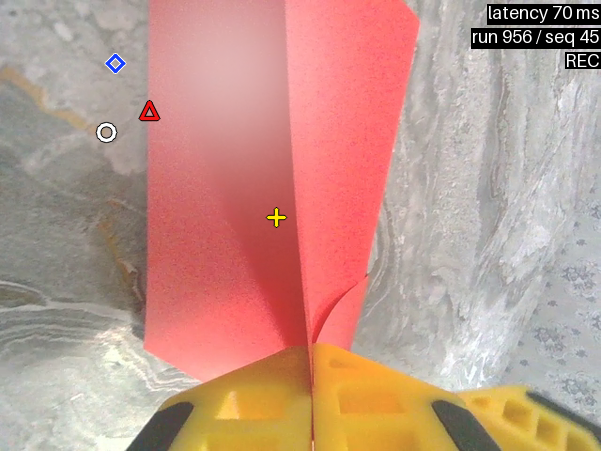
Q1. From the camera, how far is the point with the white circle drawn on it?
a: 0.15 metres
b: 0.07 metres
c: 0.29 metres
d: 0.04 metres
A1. b

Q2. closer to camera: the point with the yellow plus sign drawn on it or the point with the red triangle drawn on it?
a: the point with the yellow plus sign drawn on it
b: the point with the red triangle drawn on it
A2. b

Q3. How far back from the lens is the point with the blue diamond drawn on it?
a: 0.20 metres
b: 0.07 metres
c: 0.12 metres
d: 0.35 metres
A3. b

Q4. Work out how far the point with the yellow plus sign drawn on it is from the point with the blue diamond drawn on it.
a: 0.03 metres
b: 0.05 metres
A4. b

